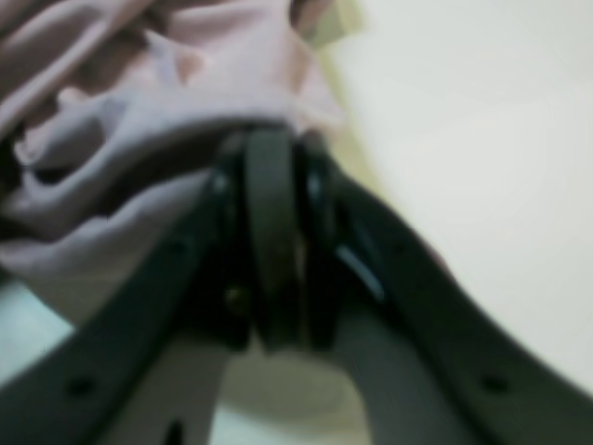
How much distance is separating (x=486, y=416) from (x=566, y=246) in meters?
0.22

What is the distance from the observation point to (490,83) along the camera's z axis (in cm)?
27.8

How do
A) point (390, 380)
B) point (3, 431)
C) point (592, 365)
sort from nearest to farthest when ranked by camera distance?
point (3, 431) → point (390, 380) → point (592, 365)

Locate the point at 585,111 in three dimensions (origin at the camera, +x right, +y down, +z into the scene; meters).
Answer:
(0.151, -0.058, 0.275)

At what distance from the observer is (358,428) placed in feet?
0.72

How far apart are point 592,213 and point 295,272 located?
0.709 feet

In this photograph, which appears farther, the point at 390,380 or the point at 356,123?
the point at 356,123

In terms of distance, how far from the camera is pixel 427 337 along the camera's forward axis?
2.58 inches

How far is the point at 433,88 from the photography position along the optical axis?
0.28m

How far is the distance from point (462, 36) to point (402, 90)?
5.0 cm

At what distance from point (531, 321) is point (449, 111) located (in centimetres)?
11.0

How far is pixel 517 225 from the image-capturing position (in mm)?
252

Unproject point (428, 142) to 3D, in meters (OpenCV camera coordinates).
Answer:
(0.067, -0.041, 0.266)

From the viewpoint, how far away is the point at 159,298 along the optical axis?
74 millimetres

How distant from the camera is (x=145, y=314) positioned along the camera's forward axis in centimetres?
7.1

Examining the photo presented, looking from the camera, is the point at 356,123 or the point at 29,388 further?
the point at 356,123

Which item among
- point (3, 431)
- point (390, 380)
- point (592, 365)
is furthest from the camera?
point (592, 365)

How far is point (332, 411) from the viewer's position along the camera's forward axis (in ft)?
0.73

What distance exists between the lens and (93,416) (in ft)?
0.18

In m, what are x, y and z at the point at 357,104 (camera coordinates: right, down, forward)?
(0.031, -0.061, 0.271)

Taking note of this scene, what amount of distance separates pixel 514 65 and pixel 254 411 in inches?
8.67

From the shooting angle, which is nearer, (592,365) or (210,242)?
(210,242)

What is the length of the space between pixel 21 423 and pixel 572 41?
32.1cm
